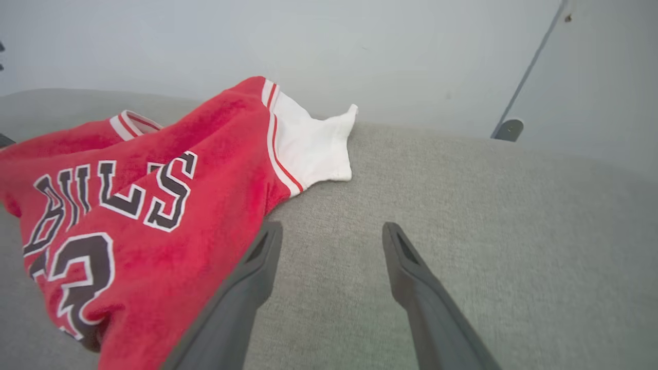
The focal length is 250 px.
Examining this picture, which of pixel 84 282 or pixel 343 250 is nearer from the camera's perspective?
pixel 84 282

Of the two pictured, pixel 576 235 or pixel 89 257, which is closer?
pixel 89 257

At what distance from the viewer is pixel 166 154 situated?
0.205 metres

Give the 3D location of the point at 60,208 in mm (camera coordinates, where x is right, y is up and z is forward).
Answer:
(-200, -18, 183)

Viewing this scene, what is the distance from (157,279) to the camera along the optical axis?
14.4 centimetres

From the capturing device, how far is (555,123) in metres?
0.445

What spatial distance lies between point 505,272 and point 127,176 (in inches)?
11.67

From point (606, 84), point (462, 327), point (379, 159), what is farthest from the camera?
point (606, 84)

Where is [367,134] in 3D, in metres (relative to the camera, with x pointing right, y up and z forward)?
(0.048, 0.061, 0.312)

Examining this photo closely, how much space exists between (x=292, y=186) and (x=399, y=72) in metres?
0.328

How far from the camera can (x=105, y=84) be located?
0.622 m

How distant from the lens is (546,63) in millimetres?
378

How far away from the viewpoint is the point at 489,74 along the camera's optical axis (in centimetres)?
40.7

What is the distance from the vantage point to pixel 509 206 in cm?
23.5

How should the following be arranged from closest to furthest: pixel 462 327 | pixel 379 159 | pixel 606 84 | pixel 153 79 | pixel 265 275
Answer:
pixel 462 327, pixel 265 275, pixel 379 159, pixel 606 84, pixel 153 79

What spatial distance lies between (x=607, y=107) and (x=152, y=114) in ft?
2.345

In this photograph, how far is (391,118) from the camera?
1.674 ft

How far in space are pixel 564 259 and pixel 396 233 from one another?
0.196 meters

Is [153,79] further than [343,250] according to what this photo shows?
Yes

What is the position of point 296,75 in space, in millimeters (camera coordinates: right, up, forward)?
(-61, 213, 496)

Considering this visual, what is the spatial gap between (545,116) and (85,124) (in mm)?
648

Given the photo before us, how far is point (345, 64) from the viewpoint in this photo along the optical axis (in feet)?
1.493

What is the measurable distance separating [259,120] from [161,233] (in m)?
0.129
